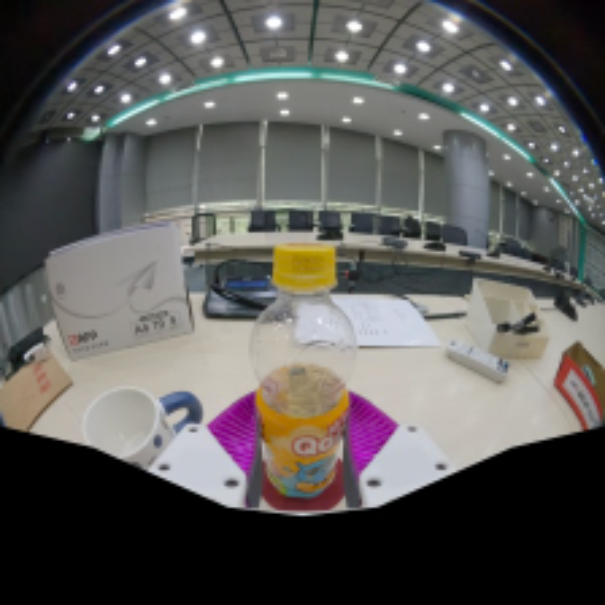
[request] which of pixel (147, 187) and pixel (193, 328) does the camera see from farther away
Reply in plain English.
[reply] It would be pixel (147, 187).
[request] Estimate depth: pixel (257, 214). Reply in plain English.
[reply] 13.9 ft.
[request] I wonder if pixel (244, 201) is further away from the camera than pixel (384, 333).
[reply] Yes
